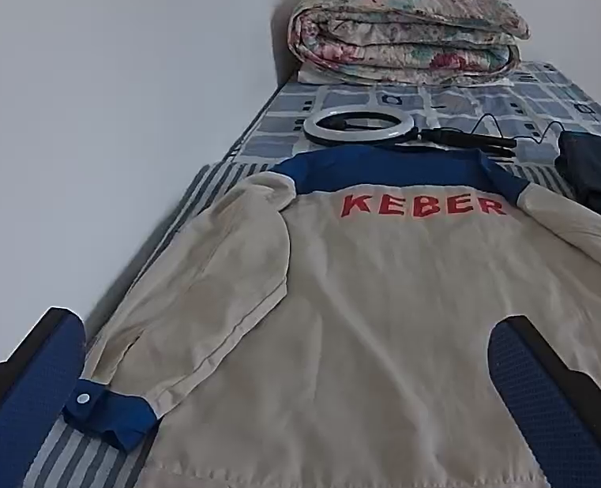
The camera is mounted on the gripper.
The beige jacket at 384,319 sits 55 cm from the camera.
The distance from the camera to the surface at 231,479 is 38 cm.
The surface at 231,68 lies at a distance from the beige jacket at 384,319 of about 74 cm.
The z-distance from the camera to the surface at 230,17 is 100 cm.
Comparing how far the surface at 426,352 and the surface at 231,68 are from the camera, the farther is the surface at 231,68.
